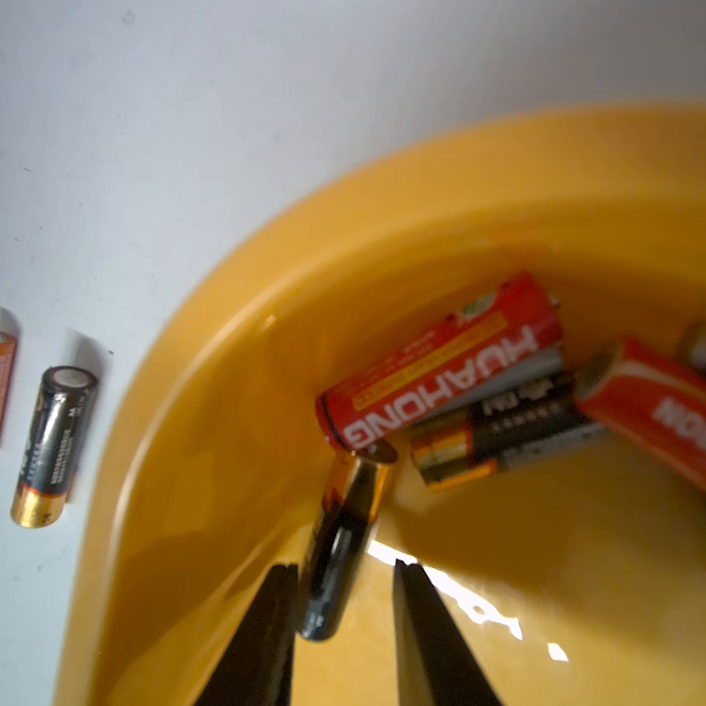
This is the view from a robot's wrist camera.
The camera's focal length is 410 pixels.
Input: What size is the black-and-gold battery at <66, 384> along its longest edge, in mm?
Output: About 50 mm.
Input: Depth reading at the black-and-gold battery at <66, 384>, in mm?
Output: About 121 mm.
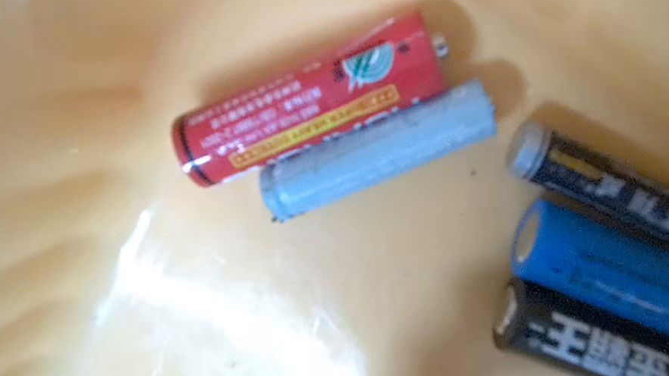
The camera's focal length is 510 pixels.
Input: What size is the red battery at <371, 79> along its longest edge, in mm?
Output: About 48 mm.
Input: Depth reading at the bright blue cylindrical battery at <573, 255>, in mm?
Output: About 88 mm.
